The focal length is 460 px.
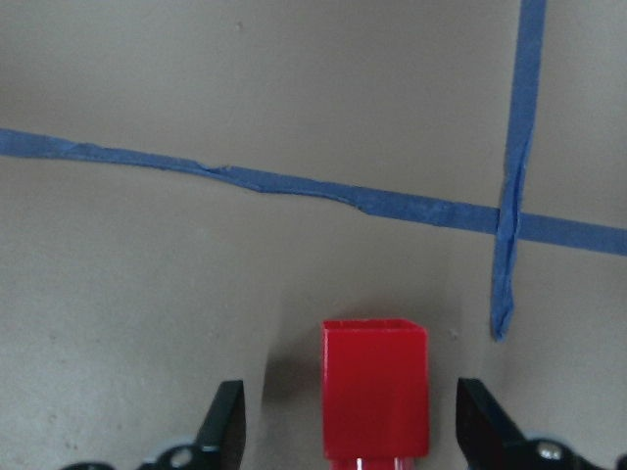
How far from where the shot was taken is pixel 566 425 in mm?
164

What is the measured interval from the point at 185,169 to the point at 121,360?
0.073 metres

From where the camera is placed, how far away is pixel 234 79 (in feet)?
0.566

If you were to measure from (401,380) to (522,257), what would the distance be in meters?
0.071

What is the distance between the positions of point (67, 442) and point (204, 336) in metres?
0.061

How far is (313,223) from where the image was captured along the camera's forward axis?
169 millimetres

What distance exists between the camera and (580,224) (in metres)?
0.170

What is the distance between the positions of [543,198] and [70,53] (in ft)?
0.614

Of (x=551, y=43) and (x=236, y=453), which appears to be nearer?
(x=236, y=453)

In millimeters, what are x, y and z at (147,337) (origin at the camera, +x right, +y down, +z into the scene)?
(-61, 37, 165)

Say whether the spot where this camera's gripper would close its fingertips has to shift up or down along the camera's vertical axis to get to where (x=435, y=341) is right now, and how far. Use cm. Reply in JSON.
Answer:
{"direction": "up", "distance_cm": 1.9}

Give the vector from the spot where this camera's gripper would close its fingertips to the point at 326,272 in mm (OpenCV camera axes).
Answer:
(-8, -44, 7)

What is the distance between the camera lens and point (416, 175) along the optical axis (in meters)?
0.170

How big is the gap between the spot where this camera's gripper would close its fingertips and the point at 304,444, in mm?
23

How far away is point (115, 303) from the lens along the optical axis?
165 mm

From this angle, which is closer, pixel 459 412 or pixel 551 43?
pixel 459 412

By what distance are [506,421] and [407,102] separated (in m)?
0.114

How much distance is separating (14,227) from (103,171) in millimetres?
38

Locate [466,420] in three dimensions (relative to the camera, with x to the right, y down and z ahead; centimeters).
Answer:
(4.6, 5.7, 14.0)

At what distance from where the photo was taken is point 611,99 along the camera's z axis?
0.570 ft

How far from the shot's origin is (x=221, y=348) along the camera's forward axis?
164 millimetres

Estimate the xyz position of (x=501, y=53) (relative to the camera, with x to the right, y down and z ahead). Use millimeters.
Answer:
(71, -70, 175)

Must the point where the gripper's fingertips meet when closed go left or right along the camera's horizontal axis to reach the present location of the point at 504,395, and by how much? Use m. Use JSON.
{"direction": "right", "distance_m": 0.056}

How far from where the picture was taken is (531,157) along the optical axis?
171mm
